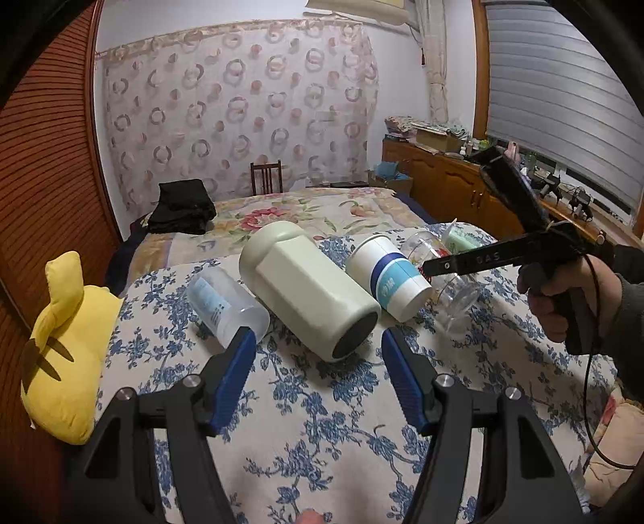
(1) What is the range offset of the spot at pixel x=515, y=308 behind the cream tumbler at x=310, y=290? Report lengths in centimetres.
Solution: 6.7cm.
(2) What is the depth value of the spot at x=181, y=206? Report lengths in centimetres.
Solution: 96.0cm.
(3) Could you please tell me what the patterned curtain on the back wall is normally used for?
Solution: It is normally used to cover a window and block light or give privacy.
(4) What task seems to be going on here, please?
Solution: Handling cups and containers with grippers
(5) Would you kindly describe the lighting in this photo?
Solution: Fairly bright, even indoor lighting
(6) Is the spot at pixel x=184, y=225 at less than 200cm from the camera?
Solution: Yes.
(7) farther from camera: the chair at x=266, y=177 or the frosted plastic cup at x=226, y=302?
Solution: The chair.
